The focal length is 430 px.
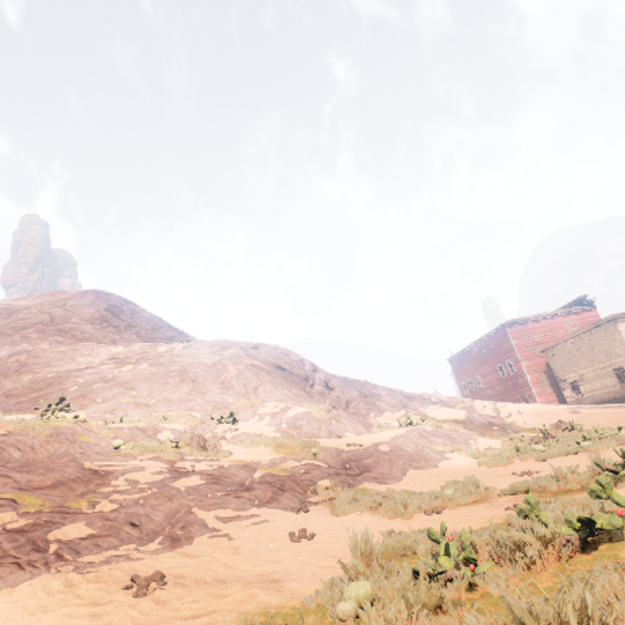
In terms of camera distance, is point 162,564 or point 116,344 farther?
point 116,344

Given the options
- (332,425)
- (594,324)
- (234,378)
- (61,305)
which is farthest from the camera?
(594,324)

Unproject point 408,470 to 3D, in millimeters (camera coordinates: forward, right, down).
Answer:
(12688, 2679, 4453)

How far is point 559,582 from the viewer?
360 centimetres

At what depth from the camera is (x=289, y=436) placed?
14.4 meters

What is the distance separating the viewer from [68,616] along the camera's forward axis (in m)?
4.72

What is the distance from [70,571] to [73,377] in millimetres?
16459

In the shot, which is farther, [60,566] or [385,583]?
[60,566]

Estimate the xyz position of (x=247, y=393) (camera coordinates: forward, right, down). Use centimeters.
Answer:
(2062, -312, 382)

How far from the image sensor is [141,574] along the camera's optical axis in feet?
19.5

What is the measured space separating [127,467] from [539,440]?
14820 mm

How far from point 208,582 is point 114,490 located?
3.96 meters

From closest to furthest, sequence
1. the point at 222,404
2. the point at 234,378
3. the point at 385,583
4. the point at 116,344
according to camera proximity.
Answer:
1. the point at 385,583
2. the point at 222,404
3. the point at 234,378
4. the point at 116,344

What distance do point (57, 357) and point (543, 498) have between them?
78.8ft

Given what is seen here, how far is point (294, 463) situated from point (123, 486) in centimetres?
436

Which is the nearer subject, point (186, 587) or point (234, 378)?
point (186, 587)

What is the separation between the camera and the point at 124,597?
519 centimetres

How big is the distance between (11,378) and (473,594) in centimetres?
2278

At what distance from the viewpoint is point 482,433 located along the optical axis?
22.9 meters

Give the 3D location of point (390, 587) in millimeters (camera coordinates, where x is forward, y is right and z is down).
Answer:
(4250, 718, 2565)

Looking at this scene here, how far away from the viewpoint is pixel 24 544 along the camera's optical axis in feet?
20.5

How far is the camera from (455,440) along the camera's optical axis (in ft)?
58.0

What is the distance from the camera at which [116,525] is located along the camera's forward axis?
738cm
